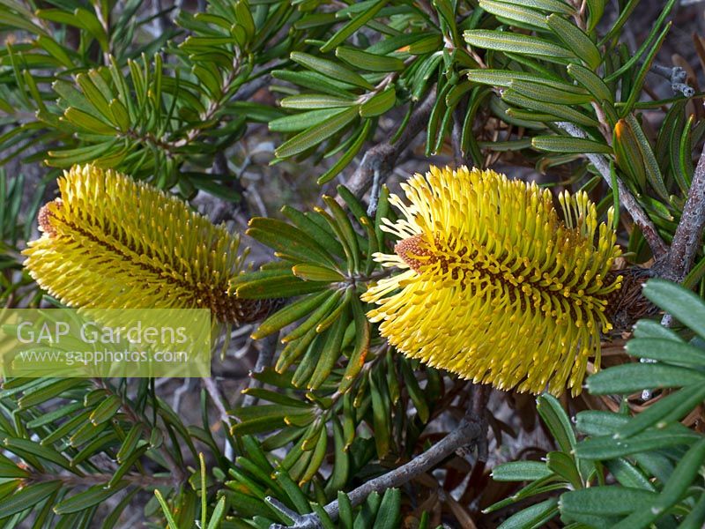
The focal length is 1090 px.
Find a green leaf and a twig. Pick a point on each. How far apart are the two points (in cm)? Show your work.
Green leaf: pixel (517, 77), depth: about 42.5 cm
Twig: pixel (623, 196), depth: about 43.3 cm
Difference across the image: about 6.3 cm
Depth difference = 43.3 - 42.5 = 0.8 cm
Total distance = sqrt(difference across the image^2 + depth difference^2) = sqrt(6.3^2 + 0.8^2) = 6.4 cm
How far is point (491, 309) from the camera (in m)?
0.387
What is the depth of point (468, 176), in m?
0.399
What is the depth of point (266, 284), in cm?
45.8
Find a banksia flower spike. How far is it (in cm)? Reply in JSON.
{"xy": [496, 279], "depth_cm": 39.0}
